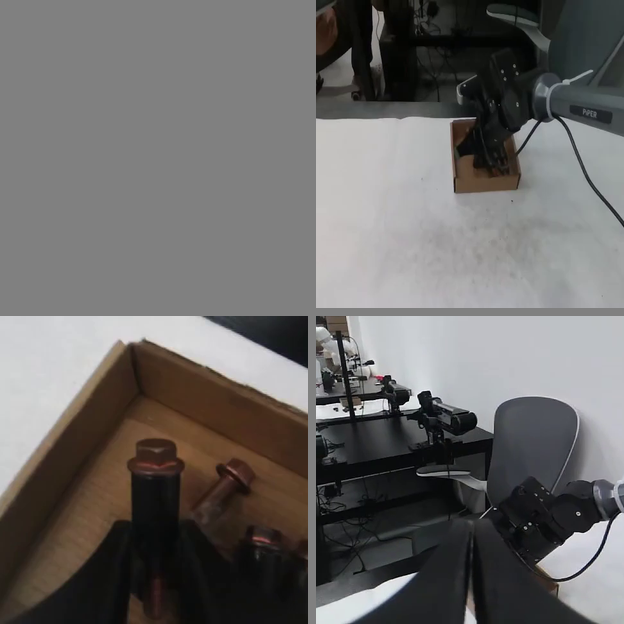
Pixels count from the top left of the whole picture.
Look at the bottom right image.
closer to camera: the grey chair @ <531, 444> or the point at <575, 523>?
The point at <575, 523>.

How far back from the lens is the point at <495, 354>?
About 143.5 centimeters.

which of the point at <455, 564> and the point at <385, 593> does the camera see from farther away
The point at <385, 593>.

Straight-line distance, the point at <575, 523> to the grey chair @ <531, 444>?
About 72.3 centimeters.

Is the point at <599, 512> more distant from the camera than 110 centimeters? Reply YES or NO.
NO.

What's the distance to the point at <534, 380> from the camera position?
About 123.9 centimeters.

